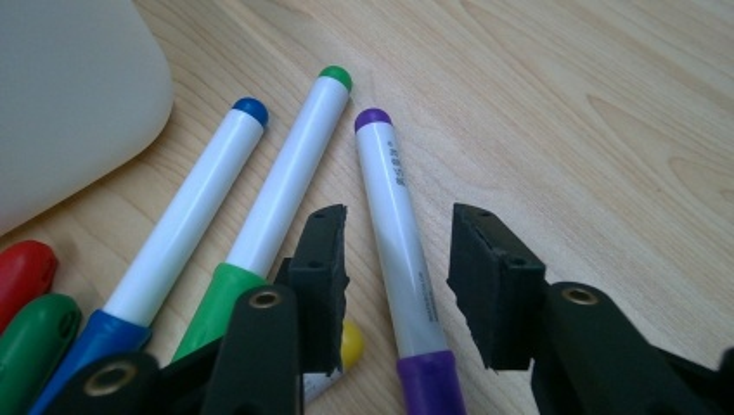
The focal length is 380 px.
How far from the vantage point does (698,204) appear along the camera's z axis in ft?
0.450

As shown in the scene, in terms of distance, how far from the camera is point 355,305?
0.413 feet

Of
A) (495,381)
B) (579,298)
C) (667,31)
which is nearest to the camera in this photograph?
(579,298)

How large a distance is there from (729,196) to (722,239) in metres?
0.019

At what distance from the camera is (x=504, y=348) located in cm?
7.3

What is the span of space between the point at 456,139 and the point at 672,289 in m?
0.090

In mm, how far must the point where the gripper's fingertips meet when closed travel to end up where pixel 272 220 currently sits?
42

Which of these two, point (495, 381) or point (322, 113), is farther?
point (322, 113)

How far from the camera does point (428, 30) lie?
0.175m

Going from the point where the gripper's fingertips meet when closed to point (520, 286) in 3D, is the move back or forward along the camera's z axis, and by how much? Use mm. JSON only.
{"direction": "back", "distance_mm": 44}

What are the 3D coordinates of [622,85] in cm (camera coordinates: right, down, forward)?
(10.9, -5.2, 15.9)

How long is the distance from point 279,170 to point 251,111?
29 mm

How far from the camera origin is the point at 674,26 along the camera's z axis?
0.171 metres

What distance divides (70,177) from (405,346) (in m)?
0.124

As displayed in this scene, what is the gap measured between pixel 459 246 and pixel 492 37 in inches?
4.95

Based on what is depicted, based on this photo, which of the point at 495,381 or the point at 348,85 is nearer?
the point at 495,381

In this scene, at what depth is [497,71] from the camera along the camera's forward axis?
0.537ft

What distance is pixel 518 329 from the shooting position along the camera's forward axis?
0.071 meters

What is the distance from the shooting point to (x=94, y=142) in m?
0.123

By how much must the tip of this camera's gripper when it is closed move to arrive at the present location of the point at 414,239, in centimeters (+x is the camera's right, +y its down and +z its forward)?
(0.7, 0.4, 0.9)

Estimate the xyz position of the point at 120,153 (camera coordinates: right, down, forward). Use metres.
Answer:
(-0.087, -0.019, 0.133)

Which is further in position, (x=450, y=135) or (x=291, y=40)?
(x=291, y=40)

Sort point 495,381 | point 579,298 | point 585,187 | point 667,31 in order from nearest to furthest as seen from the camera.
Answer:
1. point 579,298
2. point 495,381
3. point 585,187
4. point 667,31

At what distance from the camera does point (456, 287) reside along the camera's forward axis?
10.1 cm

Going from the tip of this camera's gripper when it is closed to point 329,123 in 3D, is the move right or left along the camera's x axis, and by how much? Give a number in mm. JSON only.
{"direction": "left", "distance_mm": 23}

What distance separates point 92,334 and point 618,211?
179 mm

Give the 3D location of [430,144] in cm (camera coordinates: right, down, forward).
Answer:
(2.5, -2.5, 15.0)
